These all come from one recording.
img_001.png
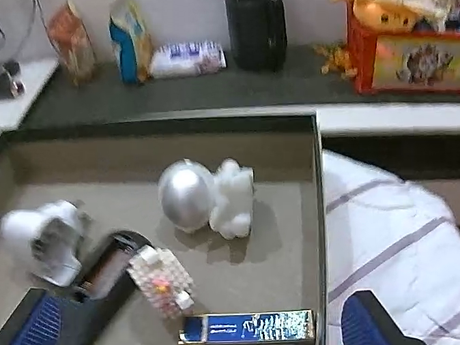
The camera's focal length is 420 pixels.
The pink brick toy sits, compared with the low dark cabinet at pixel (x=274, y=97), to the left in the photo.
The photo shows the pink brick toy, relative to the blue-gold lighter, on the left.
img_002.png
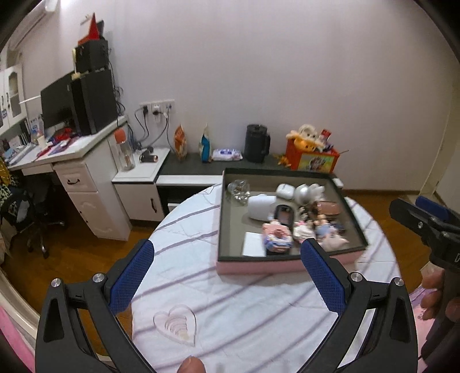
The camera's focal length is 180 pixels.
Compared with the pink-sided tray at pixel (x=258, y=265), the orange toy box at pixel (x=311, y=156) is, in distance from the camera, farther.
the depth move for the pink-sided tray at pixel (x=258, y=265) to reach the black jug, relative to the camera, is farther
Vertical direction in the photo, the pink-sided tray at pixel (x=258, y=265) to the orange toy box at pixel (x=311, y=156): up.
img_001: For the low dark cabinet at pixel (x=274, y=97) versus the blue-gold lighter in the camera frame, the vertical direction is up.
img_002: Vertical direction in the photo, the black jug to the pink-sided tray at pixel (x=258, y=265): down.
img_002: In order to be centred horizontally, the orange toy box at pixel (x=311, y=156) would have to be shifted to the left.
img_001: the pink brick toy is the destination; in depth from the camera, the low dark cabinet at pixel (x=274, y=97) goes closer
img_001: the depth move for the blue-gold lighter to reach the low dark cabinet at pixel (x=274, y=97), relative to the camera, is farther
